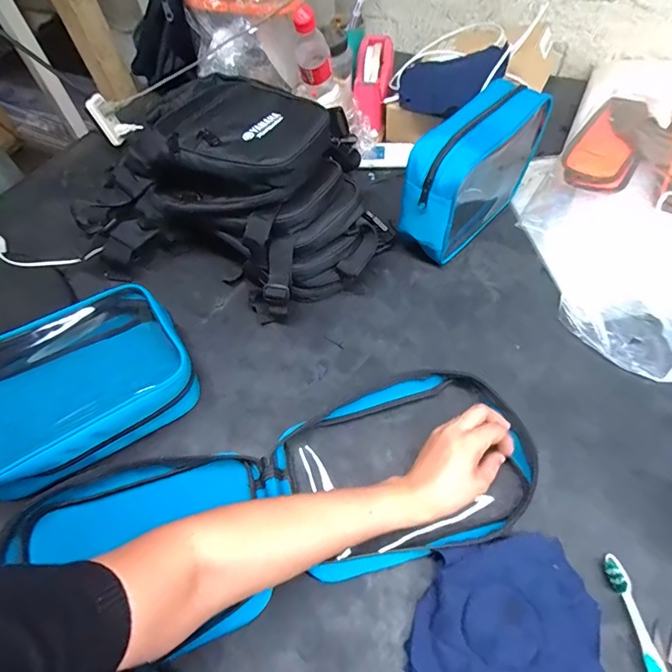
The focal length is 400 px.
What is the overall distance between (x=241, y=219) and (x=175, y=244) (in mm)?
158

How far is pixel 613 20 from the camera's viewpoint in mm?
796

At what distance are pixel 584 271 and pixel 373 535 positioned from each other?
0.467 meters

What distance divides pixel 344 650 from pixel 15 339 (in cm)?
47.6

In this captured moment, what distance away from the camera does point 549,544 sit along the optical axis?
0.381 meters

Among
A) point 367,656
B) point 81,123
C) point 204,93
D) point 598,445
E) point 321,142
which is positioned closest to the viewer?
point 367,656

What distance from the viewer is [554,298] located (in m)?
0.549

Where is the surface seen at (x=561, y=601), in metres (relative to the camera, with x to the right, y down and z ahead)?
(0.203, 0.239, 0.364)

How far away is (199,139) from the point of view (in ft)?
1.642

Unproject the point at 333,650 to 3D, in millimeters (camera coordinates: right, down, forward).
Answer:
(-2, 282, 362)

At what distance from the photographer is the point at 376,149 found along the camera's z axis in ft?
2.412

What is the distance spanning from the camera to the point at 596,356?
19.77 inches

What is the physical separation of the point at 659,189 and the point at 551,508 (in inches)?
17.75

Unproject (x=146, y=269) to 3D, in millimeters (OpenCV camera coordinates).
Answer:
(-294, -103, 628)

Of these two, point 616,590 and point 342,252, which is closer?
point 616,590

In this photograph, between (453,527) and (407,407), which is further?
(407,407)

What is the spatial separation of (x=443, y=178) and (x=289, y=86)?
0.433m

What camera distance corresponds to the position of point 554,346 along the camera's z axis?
20.20 inches

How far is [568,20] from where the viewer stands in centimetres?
82.6

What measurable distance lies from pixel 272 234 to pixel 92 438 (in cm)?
30.3

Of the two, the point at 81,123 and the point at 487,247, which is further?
the point at 81,123

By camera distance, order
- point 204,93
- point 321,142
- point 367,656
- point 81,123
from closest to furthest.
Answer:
point 367,656
point 321,142
point 204,93
point 81,123

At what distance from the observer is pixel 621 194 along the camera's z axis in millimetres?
557
